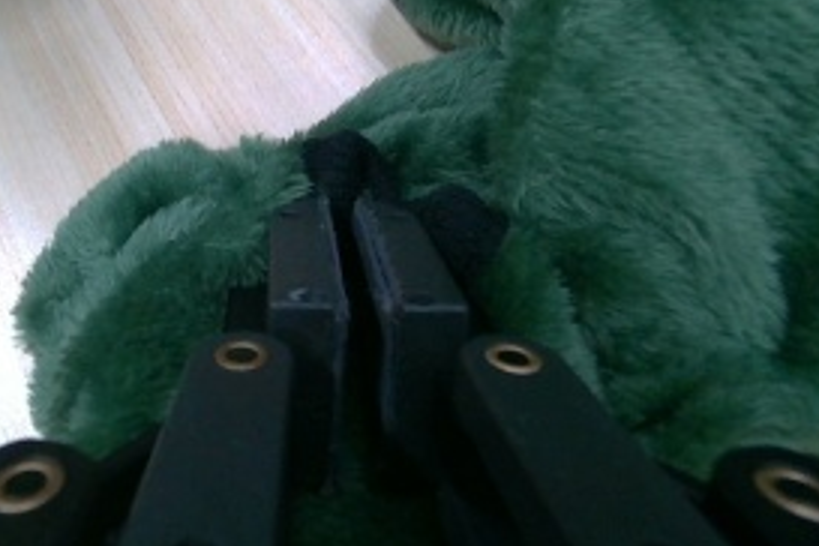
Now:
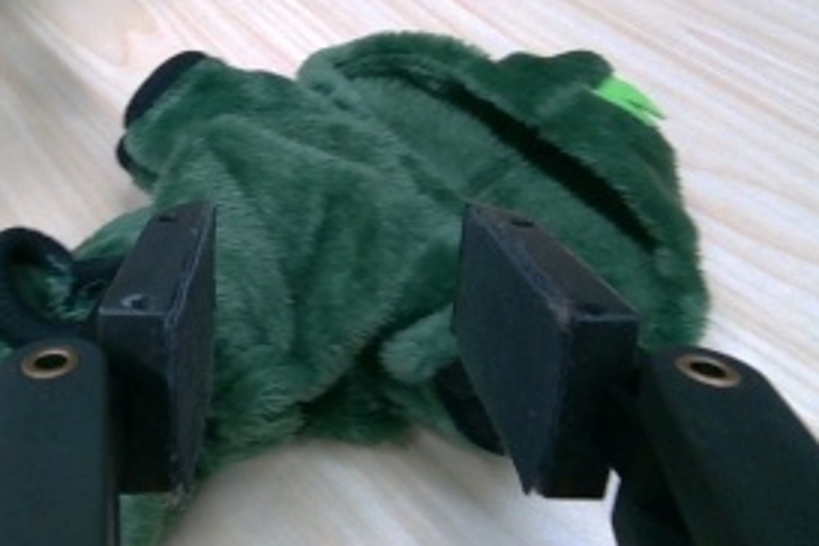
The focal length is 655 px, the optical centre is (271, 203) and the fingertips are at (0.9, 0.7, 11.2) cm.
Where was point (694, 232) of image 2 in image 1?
out of view
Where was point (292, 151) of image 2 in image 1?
out of view
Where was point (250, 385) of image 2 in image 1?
[715, 414]
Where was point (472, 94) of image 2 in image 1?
out of view
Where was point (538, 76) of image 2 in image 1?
out of view
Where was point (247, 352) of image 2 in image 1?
[693, 351]
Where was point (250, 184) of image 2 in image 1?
[703, 29]
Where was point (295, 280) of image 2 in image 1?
[787, 217]
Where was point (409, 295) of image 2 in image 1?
out of view
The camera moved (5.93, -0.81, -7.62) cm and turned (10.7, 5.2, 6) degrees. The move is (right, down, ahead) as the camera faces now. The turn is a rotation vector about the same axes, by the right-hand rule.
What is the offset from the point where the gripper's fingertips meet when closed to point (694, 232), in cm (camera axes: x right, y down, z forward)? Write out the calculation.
Same point in image 1: out of view, so can't triangulate
Depth ≈ 17.8 cm
Right of the camera = (x − centre x) × depth ÷ focal length = (694 − 271) × 17.8 ÷ 655 = 11.5 cm
Down from the camera = (y − centre y) × depth ÷ focal length = (232 − 203) × 17.8 ÷ 655 = 0.8 cm
From the fingertips = (right, down, depth) − fingertips = (11.5, 0.8, 17.8) − (0.9, 0.7, 11.2) = (10.6, 0.1, 6.6) cm
Between the fingers? no
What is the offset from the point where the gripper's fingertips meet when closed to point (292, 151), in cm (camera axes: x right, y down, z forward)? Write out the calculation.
Same point in image 1: out of view, so can't triangulate
Depth ≈ 17.8 cm
Right of the camera = (x − centre x) × depth ÷ focal length = (292 − 271) × 17.8 ÷ 655 = 0.6 cm
Down from the camera = (y − centre y) × depth ÷ focal length = (151 − 203) × 17.8 ÷ 655 = -1.4 cm
From the fingertips = (right, down, depth) − fingertips = (0.6, -1.4, 17.8) − (0.9, 0.7, 11.2) = (-0.3, -2.1, 6.6) cm
Between the fingers? no
